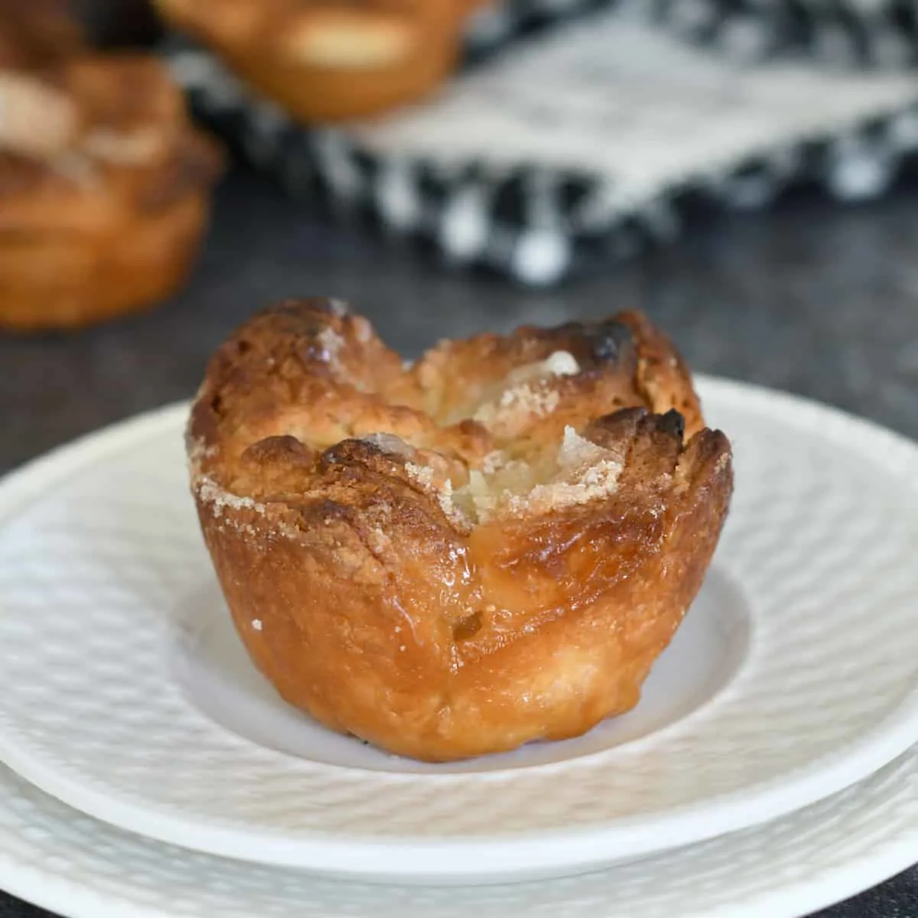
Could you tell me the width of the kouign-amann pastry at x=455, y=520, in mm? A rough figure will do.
77 millimeters
